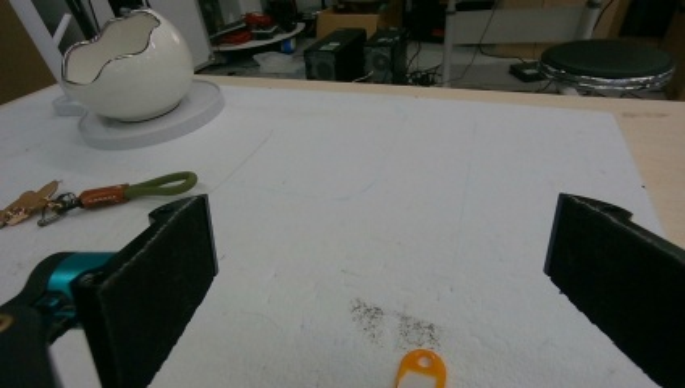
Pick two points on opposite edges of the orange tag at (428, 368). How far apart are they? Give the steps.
Physical span ≈ 2.3 cm
Opposite edges: (398, 368), (446, 368)
Apparent span = 446 - 398 = 48 px
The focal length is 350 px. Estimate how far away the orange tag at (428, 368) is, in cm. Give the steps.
Depth = focal length * physical span / apparent span = 350 * 2.3 / 48 = 16.8 cm
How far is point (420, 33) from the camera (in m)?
2.413
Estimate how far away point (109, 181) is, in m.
0.328
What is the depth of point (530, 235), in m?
0.228
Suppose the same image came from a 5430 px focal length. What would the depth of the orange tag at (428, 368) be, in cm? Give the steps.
Depth = focal length * physical span / apparent span = 5430 * 2.3 / 48 = 260.2 cm
